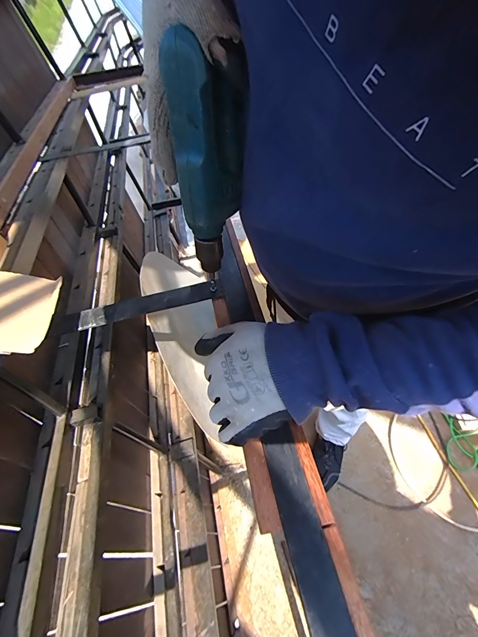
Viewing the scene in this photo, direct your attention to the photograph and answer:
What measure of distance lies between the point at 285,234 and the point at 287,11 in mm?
142

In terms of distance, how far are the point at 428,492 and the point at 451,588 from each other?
225 mm

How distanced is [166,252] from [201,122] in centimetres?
120.0

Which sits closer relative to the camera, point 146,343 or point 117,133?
point 146,343

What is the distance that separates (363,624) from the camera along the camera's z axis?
195 millimetres

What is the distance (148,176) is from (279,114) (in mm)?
1933

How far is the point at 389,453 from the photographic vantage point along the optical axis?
1.034 meters

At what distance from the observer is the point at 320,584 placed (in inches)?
8.28

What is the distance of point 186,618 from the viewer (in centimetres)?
62.8

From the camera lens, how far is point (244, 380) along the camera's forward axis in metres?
0.272

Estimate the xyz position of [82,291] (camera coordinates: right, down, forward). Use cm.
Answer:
(-38.2, -6.5, 74.6)

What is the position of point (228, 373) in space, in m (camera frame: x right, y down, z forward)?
(-0.010, 0.050, 0.278)

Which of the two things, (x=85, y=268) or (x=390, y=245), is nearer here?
(x=390, y=245)

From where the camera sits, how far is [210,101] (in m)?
0.245

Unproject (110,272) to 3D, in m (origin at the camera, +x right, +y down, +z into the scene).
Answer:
(-0.355, -0.126, 0.846)

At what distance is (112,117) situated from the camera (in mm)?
1589

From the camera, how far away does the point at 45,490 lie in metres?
0.465

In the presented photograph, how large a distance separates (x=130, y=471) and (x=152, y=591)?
235mm

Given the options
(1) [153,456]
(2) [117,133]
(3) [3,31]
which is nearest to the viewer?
(1) [153,456]

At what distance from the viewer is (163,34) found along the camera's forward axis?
0.228 m

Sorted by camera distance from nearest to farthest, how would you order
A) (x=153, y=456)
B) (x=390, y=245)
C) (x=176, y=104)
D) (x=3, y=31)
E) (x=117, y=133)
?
(x=390, y=245) < (x=176, y=104) < (x=153, y=456) < (x=3, y=31) < (x=117, y=133)

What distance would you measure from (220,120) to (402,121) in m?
0.171

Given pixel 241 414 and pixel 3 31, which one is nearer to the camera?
pixel 241 414
